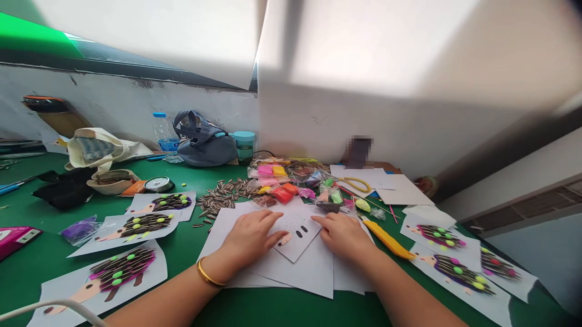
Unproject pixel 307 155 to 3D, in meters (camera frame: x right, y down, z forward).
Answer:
(0.100, -0.060, 0.642)

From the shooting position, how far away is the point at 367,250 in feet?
0.82

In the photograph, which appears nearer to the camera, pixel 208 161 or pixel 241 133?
pixel 241 133

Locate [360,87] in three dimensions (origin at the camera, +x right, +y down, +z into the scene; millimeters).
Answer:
(221, -306, 426)

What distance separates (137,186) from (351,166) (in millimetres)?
730

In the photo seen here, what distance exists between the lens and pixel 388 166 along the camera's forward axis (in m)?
0.65

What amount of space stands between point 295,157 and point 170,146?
47.5 centimetres

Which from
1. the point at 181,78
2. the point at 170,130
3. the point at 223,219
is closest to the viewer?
the point at 223,219

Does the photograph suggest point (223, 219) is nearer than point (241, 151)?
Yes

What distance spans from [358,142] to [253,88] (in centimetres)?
44.1

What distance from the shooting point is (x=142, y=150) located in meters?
0.56

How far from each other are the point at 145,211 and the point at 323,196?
1.581 feet

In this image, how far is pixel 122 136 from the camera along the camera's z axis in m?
0.59

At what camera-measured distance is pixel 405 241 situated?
36.7cm

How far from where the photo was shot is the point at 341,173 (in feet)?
1.91

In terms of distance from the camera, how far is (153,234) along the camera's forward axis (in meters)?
0.31

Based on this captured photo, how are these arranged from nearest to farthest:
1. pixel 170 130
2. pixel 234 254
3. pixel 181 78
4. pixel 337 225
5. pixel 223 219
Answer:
pixel 234 254
pixel 337 225
pixel 223 219
pixel 181 78
pixel 170 130

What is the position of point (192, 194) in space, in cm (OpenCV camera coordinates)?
(-26.3, 10.8, 40.9)

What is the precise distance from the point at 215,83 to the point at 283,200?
0.50 metres

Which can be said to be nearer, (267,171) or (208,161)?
(267,171)

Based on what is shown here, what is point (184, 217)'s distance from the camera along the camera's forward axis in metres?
0.36

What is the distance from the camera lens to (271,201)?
1.357ft

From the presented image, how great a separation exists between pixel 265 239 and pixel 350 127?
1.718ft
